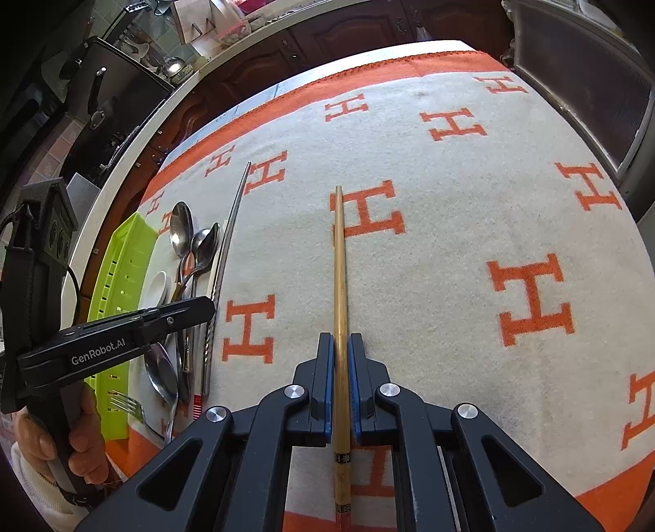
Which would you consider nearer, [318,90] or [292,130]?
[292,130]

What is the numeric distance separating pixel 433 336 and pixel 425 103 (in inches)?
8.03

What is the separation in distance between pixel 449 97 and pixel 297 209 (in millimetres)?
182

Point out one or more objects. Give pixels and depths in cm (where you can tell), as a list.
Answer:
- fork (126,402)
- orange-and-beige H-patterned cloth (470,228): 12.7 cm
- bamboo chopstick (339,262): 14.8 cm

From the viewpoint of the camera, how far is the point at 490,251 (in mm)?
118

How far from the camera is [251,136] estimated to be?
0.878 ft

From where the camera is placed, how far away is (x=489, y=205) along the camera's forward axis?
0.416ft

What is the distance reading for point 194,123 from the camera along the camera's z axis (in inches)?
23.23

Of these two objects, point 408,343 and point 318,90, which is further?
point 318,90

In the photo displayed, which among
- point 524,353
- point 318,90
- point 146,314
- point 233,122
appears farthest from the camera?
point 233,122

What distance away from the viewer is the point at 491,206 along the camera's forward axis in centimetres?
12.6

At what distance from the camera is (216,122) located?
382 millimetres

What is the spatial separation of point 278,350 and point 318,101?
0.273 metres

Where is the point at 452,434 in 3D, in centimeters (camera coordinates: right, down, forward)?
(3.5, 4.8, 6.1)

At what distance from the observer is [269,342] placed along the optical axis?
149 millimetres

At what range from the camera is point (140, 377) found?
0.640 ft

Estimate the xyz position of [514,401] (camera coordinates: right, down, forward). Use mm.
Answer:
(84, 57, 88)
